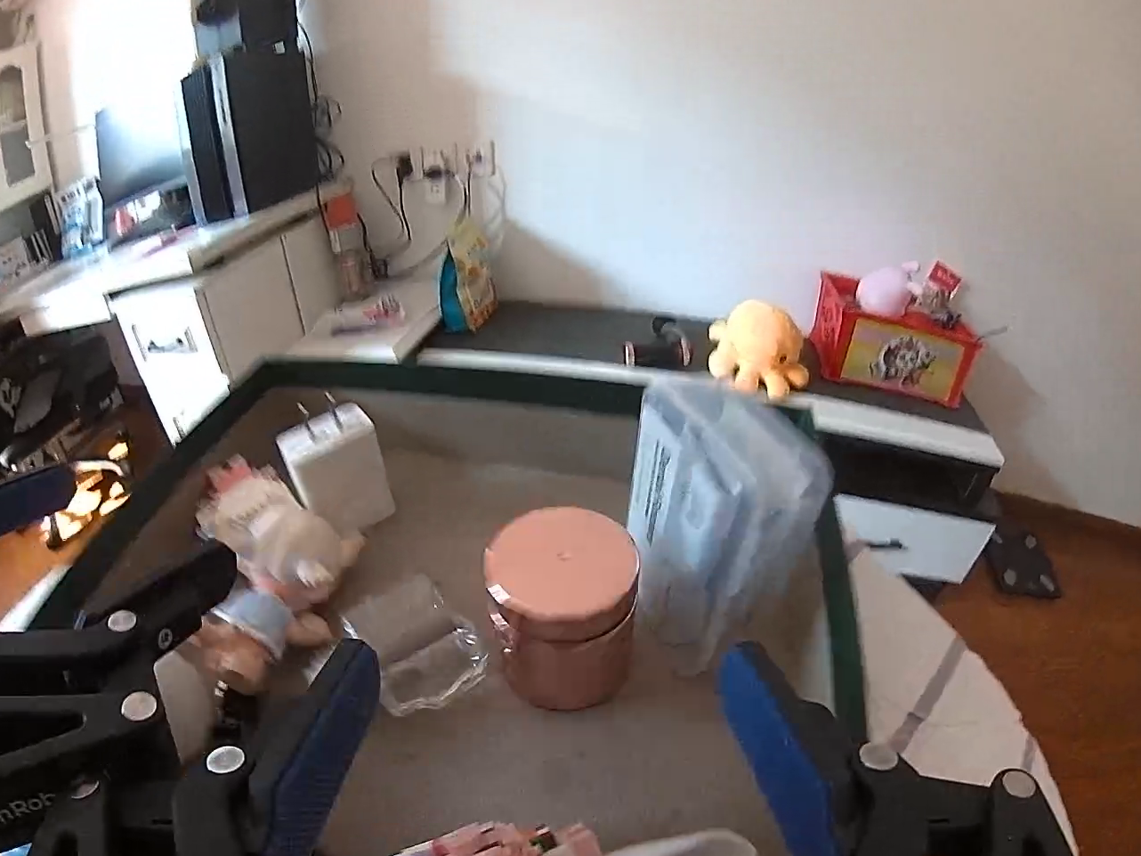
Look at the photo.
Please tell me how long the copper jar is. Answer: 6.7 cm.
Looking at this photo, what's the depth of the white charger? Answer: 21.5 cm.
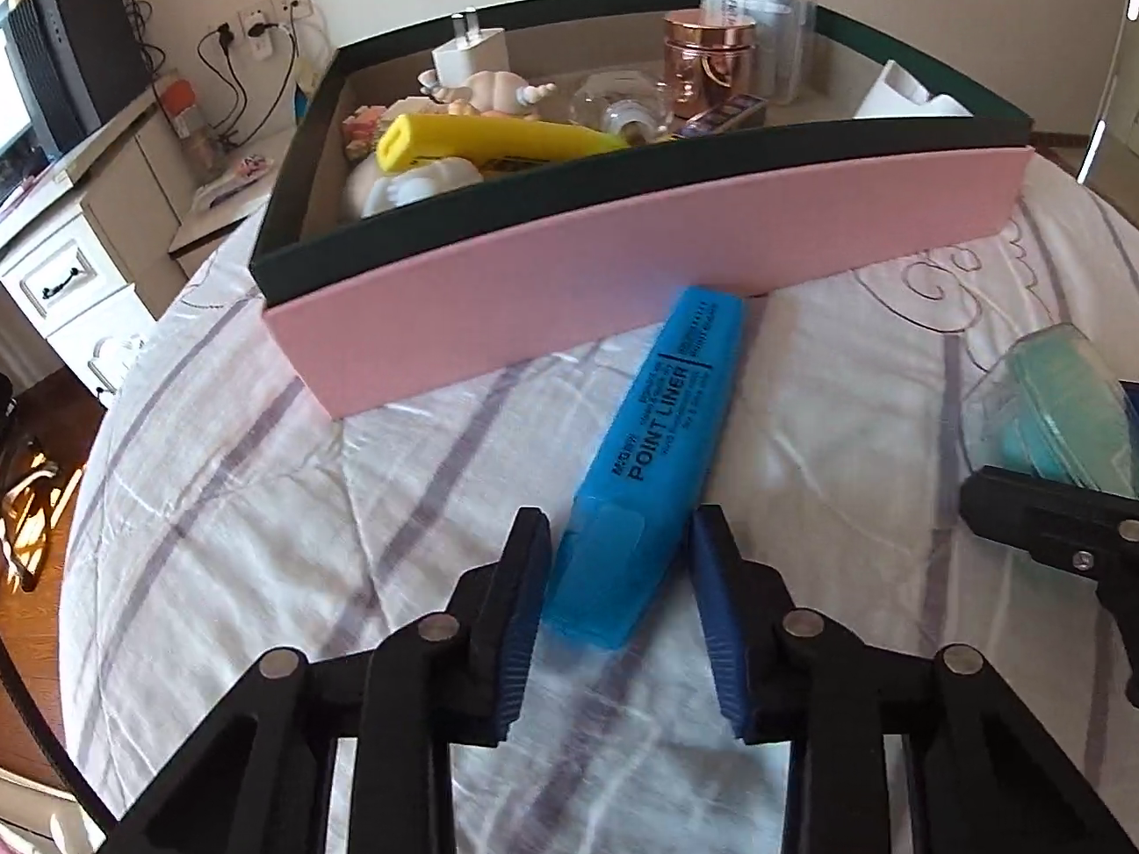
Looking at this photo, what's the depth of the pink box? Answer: 13.7 cm.
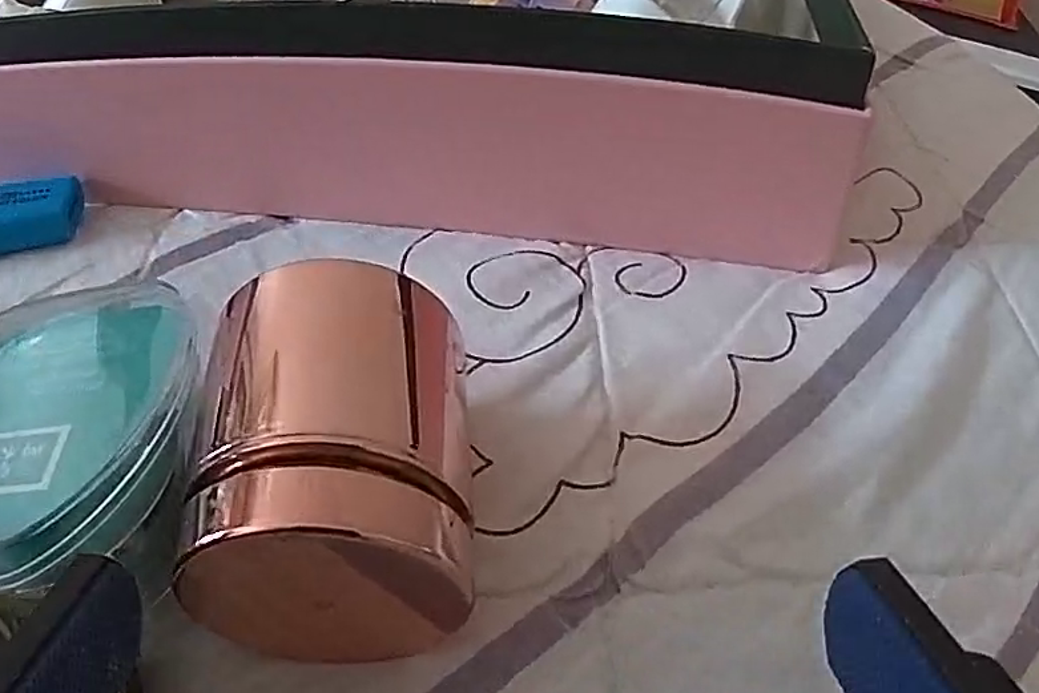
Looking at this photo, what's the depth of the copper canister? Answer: 10.5 cm.
